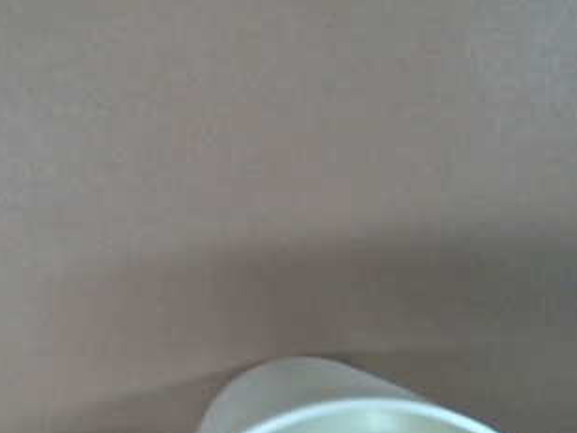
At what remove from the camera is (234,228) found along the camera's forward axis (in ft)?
0.647

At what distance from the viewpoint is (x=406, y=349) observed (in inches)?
8.00

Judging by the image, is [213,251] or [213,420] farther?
[213,251]

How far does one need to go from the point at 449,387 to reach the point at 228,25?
0.115 meters

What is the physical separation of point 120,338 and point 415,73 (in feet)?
0.351

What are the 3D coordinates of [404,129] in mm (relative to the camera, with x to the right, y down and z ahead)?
(30, -23, 203)

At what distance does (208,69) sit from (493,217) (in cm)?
8.7

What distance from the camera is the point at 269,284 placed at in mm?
198

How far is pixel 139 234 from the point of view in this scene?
19.4 centimetres

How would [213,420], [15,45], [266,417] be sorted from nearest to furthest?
[266,417], [213,420], [15,45]

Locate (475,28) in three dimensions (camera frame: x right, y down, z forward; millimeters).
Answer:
(49, -50, 205)

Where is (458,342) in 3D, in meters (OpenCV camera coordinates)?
(0.046, 0.035, 0.205)

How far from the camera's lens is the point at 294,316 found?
199 millimetres

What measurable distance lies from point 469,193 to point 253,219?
0.059 m

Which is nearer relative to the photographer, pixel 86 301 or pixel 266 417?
pixel 266 417

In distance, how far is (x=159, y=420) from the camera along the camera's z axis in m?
0.194

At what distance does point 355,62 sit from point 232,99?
0.113 feet

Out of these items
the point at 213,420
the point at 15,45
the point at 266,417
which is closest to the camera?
the point at 266,417

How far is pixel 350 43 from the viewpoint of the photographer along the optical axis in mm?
201

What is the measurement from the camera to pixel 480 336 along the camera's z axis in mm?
206

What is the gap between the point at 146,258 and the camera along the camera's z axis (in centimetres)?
19.4

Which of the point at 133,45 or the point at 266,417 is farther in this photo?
the point at 133,45

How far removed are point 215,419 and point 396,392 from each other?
3.9 centimetres
